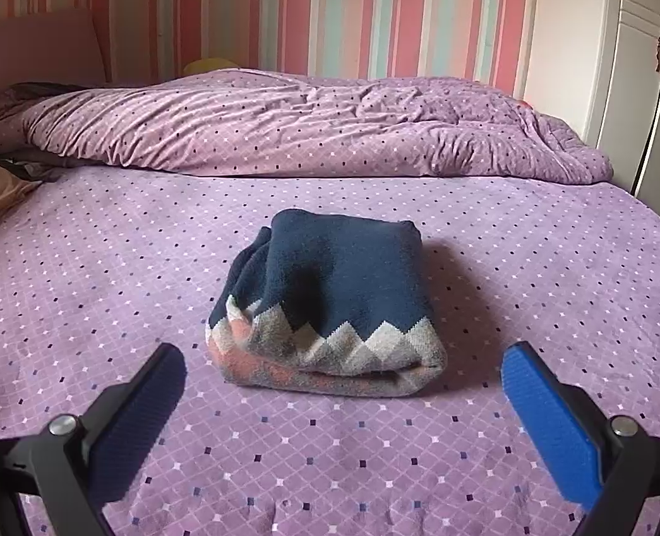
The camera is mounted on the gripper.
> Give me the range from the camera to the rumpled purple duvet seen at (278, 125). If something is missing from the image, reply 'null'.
94.8 cm
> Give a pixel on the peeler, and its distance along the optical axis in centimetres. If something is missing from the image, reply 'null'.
null
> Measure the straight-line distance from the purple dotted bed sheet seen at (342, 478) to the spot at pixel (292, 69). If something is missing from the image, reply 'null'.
179.4 cm
